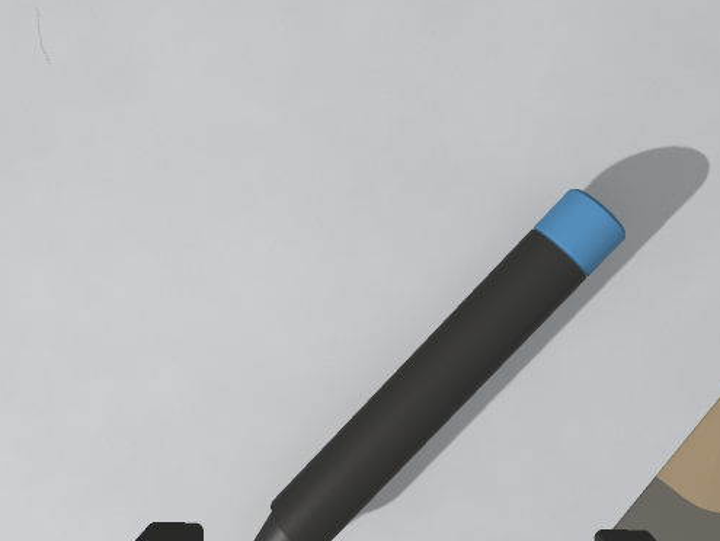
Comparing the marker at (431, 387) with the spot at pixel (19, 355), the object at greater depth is the spot at pixel (19, 355).
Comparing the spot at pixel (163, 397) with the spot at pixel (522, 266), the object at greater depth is the spot at pixel (163, 397).
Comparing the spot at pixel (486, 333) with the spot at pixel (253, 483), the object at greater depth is the spot at pixel (253, 483).
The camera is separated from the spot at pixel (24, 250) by 186 millimetres.
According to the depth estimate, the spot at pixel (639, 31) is 171 millimetres from the camera.
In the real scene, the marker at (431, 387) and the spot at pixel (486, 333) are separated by 19 millimetres, point to point.
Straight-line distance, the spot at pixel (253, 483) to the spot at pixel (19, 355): 75 millimetres.
